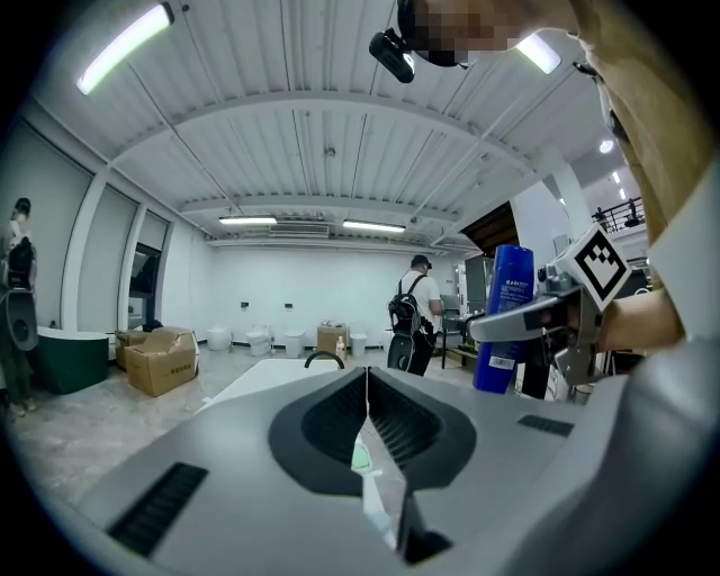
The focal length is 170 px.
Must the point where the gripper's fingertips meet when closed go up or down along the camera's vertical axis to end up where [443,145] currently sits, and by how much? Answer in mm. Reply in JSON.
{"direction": "up", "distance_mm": 1722}

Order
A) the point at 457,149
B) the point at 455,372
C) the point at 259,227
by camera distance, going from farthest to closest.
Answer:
1. the point at 259,227
2. the point at 455,372
3. the point at 457,149

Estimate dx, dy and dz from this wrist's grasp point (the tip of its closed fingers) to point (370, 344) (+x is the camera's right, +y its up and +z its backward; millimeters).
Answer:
(151, -1376, -3867)

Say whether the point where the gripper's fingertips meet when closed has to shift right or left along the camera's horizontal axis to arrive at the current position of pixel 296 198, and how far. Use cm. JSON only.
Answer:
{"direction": "left", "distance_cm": 112.8}

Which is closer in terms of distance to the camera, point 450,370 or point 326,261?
point 450,370

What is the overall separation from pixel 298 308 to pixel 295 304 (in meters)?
0.134

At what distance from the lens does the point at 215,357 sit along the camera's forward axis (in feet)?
8.208

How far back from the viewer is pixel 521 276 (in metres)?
0.148

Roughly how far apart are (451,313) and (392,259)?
2280 millimetres

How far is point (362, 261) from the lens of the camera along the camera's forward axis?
166.09 inches

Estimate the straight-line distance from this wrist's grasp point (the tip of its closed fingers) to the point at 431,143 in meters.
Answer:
2.375

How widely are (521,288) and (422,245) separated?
4.418 meters

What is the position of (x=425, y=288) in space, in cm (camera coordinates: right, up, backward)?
(57.5, -2.3, -152.6)

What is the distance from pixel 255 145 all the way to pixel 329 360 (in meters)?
2.564

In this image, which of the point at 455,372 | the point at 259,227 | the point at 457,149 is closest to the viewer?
the point at 457,149

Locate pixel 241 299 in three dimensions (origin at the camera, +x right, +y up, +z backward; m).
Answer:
(-2.976, -0.335, -3.580)

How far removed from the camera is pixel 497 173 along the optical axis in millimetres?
1784

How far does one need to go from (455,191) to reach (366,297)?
2903mm

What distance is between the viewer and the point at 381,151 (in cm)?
173.3

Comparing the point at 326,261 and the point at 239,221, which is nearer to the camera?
the point at 239,221

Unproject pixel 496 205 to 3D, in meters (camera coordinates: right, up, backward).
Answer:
(2.107, 1.287, -2.139)

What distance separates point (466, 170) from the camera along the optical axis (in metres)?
1.872

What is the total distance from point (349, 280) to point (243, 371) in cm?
288.3

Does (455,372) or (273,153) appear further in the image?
(455,372)

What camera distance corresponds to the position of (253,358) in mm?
2836

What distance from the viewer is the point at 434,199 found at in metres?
2.637

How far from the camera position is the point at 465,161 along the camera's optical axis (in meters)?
1.703
